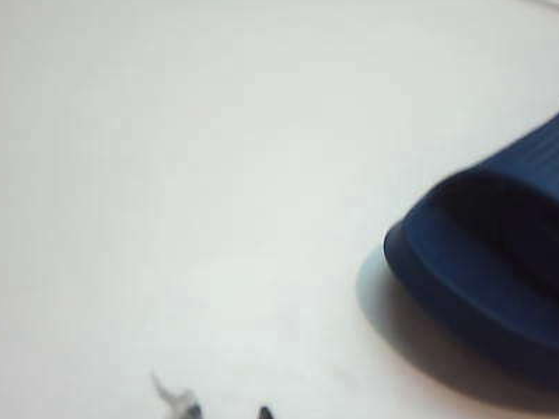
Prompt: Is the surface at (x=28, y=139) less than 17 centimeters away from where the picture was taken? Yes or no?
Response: No

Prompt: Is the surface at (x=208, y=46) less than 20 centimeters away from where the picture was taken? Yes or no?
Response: No

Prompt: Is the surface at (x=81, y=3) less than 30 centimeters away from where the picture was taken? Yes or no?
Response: No

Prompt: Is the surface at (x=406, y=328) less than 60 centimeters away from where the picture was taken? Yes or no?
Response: Yes

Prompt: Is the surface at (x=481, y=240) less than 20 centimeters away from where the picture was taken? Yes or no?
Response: No

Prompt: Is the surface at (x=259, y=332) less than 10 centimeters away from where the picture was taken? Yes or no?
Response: No

